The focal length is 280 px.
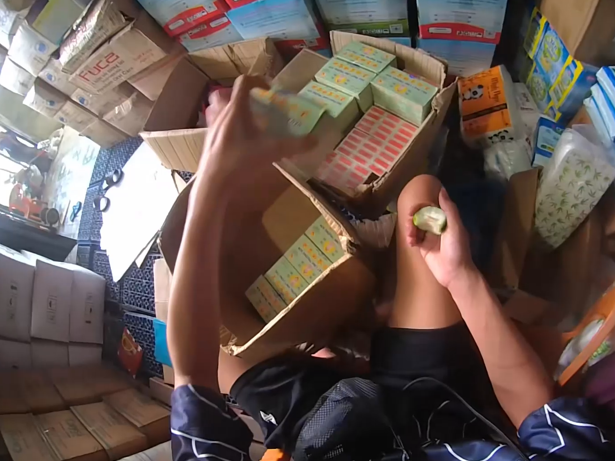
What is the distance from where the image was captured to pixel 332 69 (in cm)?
58.3

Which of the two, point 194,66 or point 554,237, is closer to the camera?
point 554,237

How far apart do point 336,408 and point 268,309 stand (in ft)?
1.111

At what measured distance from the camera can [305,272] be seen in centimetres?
63.3

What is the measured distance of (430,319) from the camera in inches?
15.39

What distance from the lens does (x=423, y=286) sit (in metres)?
0.396

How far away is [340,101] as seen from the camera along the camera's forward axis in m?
0.572

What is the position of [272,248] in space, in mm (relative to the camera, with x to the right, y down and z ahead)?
(-102, 51, 792)

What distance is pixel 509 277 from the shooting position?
0.522 meters

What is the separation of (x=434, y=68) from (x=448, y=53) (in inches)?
16.27

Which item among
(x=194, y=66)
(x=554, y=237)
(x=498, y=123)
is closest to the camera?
(x=554, y=237)

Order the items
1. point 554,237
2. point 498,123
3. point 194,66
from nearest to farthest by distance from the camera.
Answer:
point 554,237
point 498,123
point 194,66

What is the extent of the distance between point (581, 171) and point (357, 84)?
0.586m

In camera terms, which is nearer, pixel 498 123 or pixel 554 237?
pixel 554 237

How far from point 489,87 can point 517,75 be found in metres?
0.390

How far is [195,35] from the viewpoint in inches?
32.78

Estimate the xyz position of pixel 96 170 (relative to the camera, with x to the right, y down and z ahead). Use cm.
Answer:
(-176.5, -46.4, 175.0)

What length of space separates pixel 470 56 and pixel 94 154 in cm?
309.5

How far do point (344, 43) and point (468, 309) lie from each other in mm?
692

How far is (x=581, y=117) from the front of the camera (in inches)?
19.20

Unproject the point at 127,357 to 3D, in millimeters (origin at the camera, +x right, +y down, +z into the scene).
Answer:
(-1019, 695, 1171)

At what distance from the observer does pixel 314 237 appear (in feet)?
2.135
